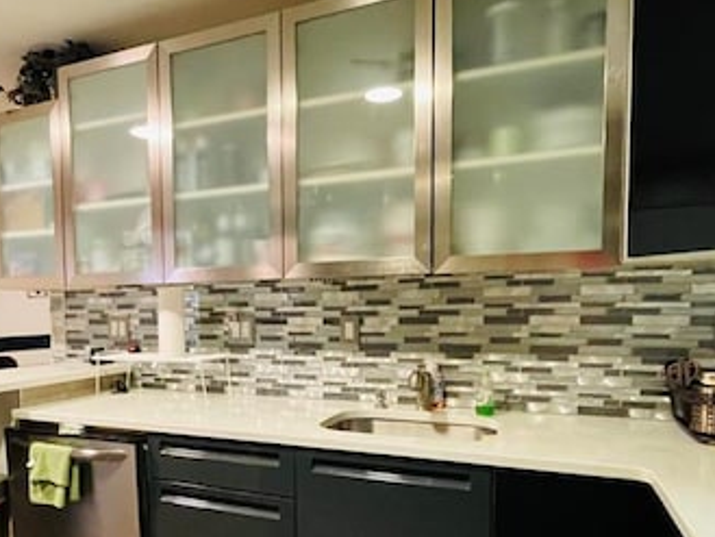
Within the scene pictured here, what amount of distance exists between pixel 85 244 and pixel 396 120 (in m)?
1.34

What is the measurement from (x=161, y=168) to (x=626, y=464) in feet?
5.79

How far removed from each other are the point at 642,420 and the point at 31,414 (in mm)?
2075

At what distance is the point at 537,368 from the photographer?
202 cm

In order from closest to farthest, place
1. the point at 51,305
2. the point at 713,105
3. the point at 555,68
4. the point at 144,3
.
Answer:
the point at 713,105
the point at 555,68
the point at 144,3
the point at 51,305

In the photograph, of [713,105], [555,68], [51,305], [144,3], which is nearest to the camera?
[713,105]

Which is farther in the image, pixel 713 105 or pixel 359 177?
pixel 359 177

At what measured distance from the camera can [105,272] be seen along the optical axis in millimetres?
2224

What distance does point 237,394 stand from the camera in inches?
91.5

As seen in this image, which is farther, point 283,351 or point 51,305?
point 51,305

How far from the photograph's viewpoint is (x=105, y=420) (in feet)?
5.88

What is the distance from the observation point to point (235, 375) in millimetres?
2364

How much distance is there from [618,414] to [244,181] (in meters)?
1.48

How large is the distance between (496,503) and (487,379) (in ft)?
2.15

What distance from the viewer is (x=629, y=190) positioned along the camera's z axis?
1.66 metres

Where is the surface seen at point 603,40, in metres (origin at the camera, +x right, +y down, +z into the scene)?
(0.65, -0.60, 1.77)

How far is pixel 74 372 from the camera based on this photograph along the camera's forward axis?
2.20 m

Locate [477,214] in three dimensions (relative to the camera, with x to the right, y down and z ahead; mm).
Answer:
(346, -149, 1852)

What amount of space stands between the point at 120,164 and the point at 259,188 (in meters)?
0.65

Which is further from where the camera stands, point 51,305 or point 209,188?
point 51,305

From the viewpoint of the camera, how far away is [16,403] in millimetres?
1960

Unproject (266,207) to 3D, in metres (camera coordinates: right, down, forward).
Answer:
(-0.34, -0.20, 2.06)

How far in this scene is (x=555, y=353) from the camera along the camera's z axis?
2.00 meters
